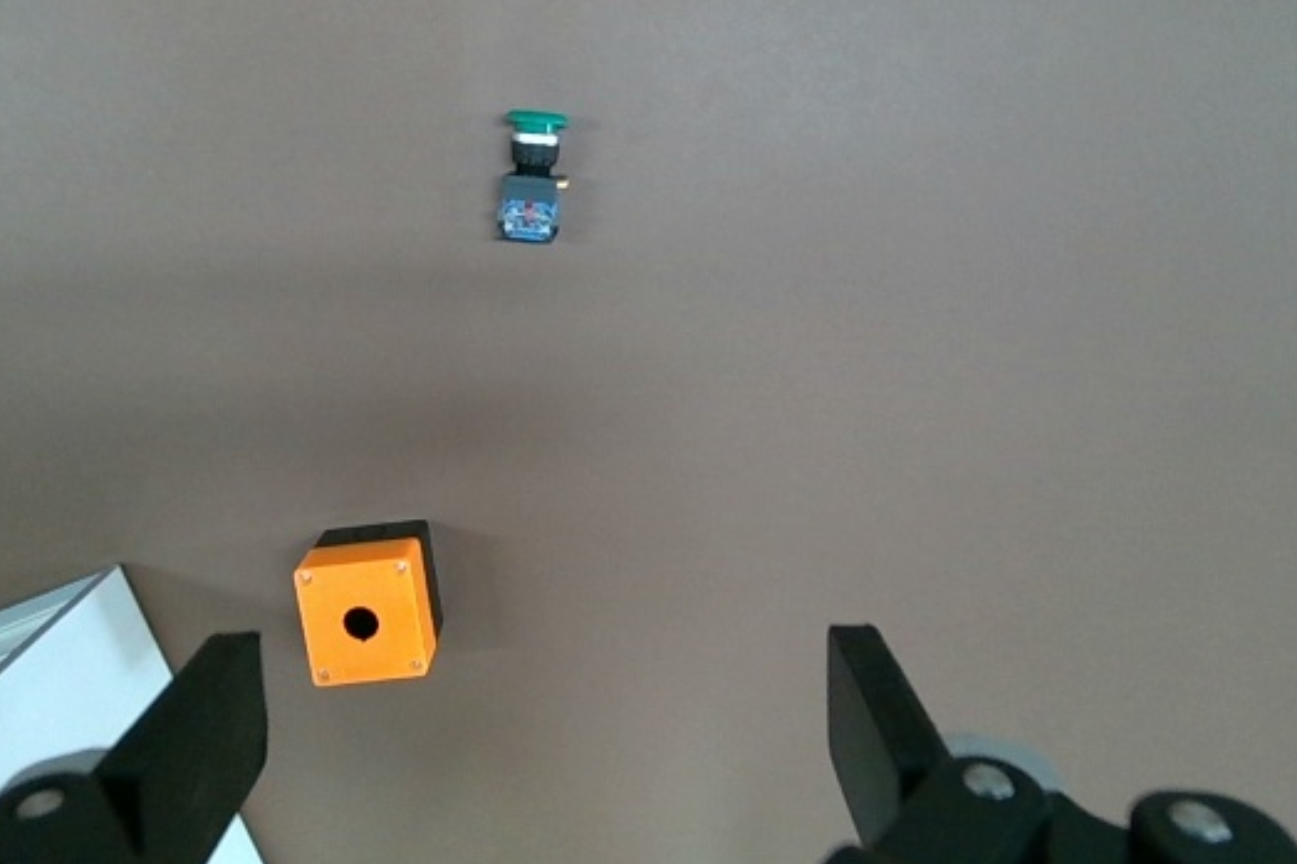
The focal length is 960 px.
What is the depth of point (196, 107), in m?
0.601
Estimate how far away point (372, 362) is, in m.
0.626
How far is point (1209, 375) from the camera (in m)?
0.625
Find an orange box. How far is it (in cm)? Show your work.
Location: (365, 583)
Edges: (360, 529), (377, 679)
Span in the image = √((377 − 360)² + (679 − 529)²) = 151 px
Physical span ≈ 9.4 cm
Depth = focal length × physical span ÷ span in the image = 960 × 9.4 ÷ 151 = 59.8 cm
